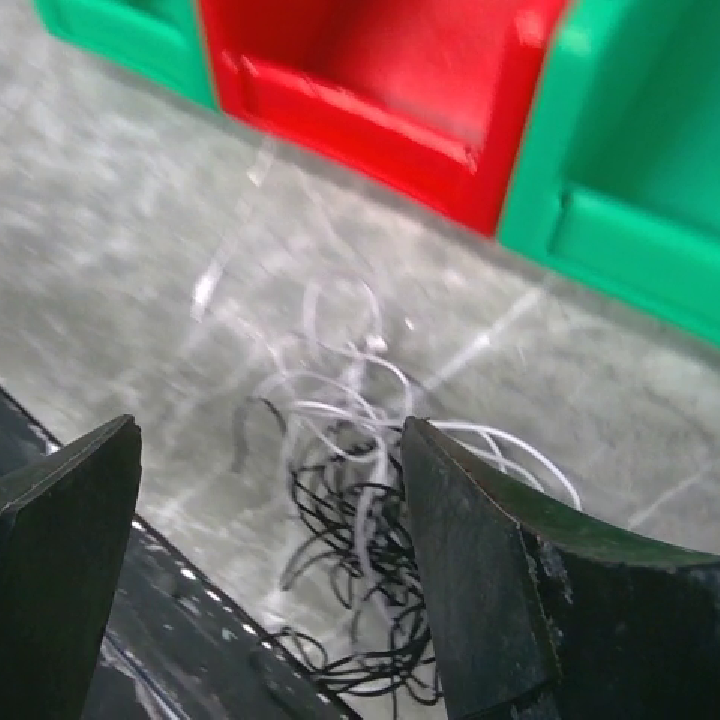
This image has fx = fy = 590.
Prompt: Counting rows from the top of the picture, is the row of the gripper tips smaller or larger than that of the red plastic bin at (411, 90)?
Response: larger

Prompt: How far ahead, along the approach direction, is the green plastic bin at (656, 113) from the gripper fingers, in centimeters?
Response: 9.8

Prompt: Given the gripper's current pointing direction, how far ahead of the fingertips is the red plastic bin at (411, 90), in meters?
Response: 0.139

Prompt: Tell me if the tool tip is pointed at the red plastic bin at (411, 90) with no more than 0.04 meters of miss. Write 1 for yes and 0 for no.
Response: 0

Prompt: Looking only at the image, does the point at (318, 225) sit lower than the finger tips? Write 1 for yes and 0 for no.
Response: 0

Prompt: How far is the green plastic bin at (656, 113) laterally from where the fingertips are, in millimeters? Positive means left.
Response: -120

